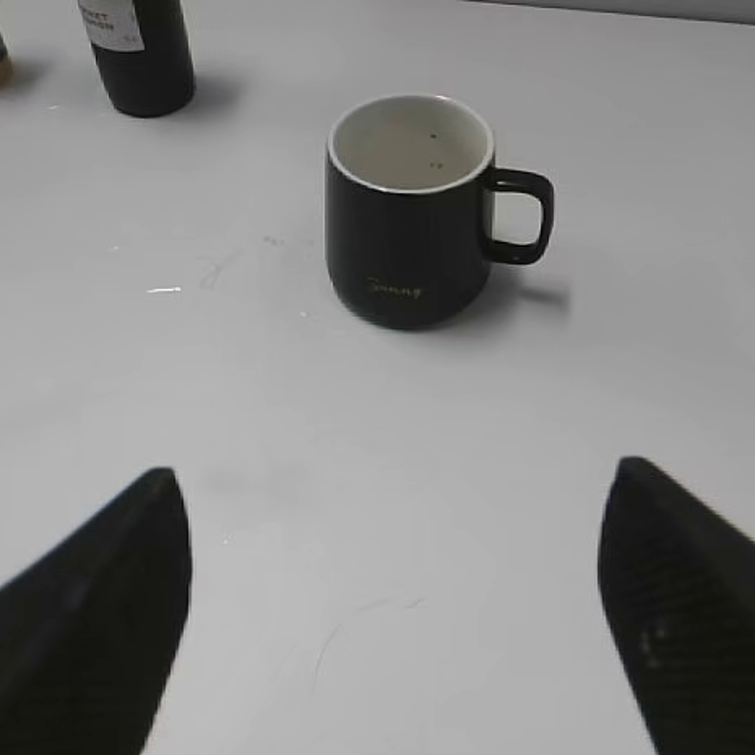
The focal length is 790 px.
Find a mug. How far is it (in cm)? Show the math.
Position in the image: (427, 258)
Opposite edges: (327, 211), (552, 211)
Apparent size = 552 - 327 = 225 px
Real size ≈ 10.7 cm
Distance from the camera = focal length * real size / apparent size = 790 * 10.7 / 225 = 37.6 cm
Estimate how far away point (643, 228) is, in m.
0.462
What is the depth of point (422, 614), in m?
0.323
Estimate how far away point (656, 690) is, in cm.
10.3
